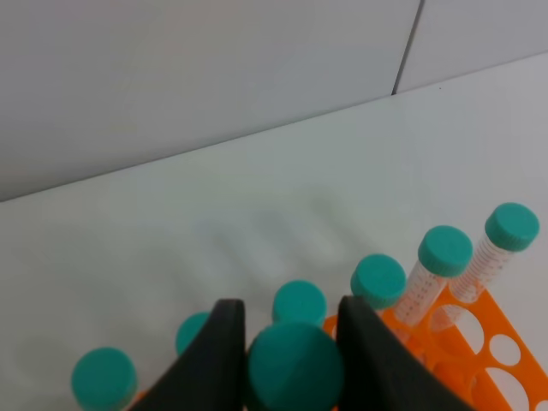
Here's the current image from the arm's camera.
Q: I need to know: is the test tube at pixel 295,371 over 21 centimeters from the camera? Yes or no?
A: no
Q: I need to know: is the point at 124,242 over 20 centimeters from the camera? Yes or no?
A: yes
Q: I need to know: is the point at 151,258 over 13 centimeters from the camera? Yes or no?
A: yes
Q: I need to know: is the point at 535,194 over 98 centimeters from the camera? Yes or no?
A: no
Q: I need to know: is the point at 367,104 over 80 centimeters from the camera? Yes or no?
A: no
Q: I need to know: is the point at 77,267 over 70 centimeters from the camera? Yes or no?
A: no
